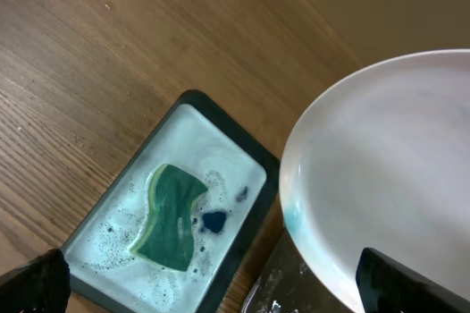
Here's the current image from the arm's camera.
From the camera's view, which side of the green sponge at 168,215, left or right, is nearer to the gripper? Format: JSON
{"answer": "right"}

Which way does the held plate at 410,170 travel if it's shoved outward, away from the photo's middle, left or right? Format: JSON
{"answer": "right"}

